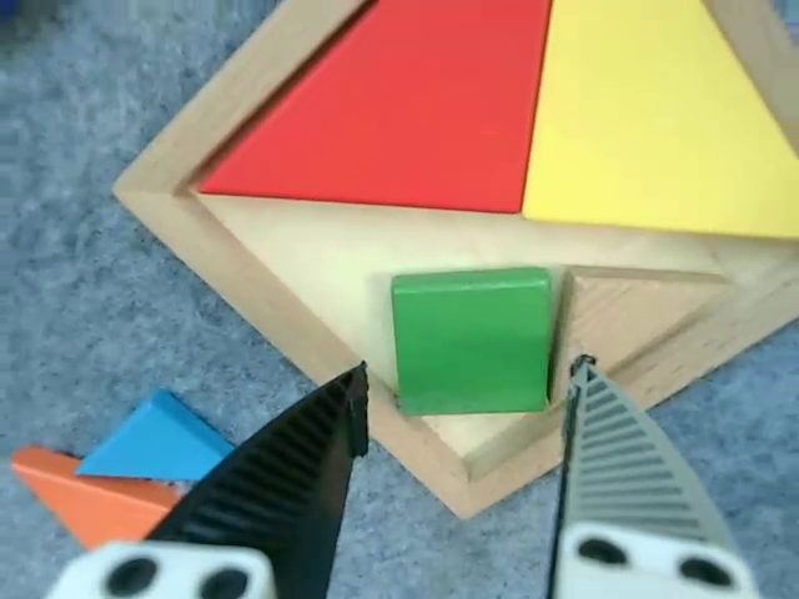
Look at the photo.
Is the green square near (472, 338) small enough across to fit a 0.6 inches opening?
no
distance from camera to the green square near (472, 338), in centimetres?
13
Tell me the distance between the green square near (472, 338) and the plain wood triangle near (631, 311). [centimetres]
4
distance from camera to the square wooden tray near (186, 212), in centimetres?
12
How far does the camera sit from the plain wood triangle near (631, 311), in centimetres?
13
